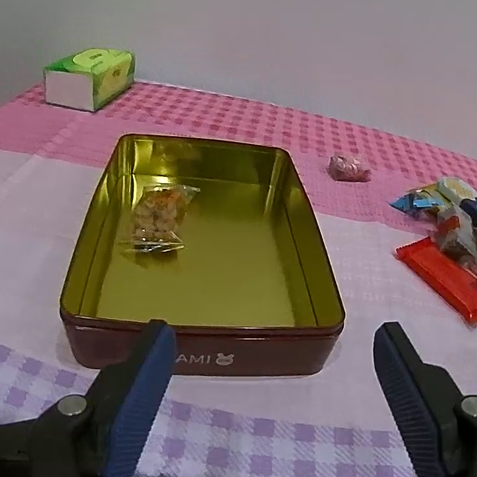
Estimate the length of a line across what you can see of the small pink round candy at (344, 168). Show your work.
True size: about 5.7 cm
Endpoints: (327, 167), (370, 171)
Apparent size = sqrt((370 - 327)^2 + (171 - 167)^2) = 43 px
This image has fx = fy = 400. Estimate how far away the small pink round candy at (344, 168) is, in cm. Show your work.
Distance = focal length * true size / apparent size = 400 * 5.7 / 43 = 53.0 cm
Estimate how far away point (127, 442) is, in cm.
7.1
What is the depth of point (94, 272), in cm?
27.6
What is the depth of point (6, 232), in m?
0.301
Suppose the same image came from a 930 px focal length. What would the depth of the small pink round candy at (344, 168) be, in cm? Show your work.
Distance = focal length * true size / apparent size = 930 * 5.7 / 43 = 123.3 cm
